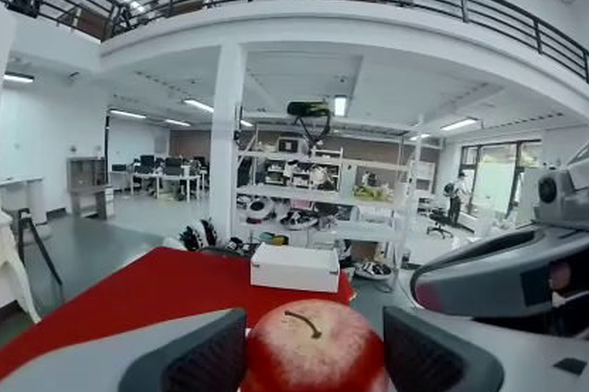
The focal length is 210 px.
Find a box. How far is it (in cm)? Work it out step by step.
Pixel: (282, 266)
Endpoints: (251, 263), (339, 272)
Size in pixels = √((339 − 251)² + (272 − 263)²) = 88 px
Physical size ≈ 24.5 cm
Depth = focal length × physical size / size in pixels = 210 × 24.5 / 88 = 58.5 cm
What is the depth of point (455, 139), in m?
5.114
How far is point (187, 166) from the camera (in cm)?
553.5
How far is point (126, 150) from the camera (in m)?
4.990
